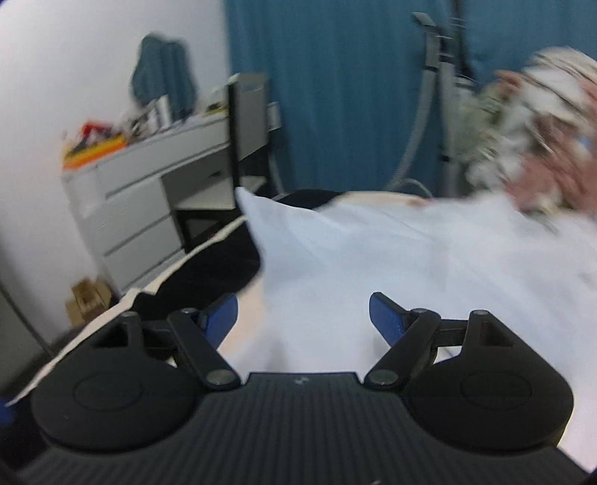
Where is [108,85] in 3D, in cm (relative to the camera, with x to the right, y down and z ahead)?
(-94.8, -71.0, 95.0)

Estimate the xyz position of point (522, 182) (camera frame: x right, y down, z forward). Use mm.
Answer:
(721, -162, 688)

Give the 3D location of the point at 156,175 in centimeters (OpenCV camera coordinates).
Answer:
(-60.2, -23.4, 100.5)

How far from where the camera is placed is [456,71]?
97.9 cm

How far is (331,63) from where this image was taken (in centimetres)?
125.8

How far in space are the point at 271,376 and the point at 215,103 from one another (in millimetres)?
1611

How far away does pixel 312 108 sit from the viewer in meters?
1.45

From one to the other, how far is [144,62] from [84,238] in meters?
0.91

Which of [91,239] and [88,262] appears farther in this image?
[88,262]

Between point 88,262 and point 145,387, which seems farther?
point 88,262

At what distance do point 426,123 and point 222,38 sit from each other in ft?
4.57

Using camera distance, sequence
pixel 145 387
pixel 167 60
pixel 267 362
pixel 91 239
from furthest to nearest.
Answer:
pixel 167 60 > pixel 91 239 > pixel 267 362 > pixel 145 387

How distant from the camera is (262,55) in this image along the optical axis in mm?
1411

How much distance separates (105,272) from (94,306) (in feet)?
0.58

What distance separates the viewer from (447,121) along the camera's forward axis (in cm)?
95.7

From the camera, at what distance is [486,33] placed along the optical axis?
0.79 m

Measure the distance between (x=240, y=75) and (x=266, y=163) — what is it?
0.55 meters

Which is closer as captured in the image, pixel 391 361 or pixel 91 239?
pixel 391 361

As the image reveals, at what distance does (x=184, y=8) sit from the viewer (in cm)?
111.9

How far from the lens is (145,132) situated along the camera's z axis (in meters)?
1.08

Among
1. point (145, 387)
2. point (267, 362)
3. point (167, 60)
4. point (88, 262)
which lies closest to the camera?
point (145, 387)

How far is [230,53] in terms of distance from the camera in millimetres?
1494

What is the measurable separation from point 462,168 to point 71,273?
1.82 m
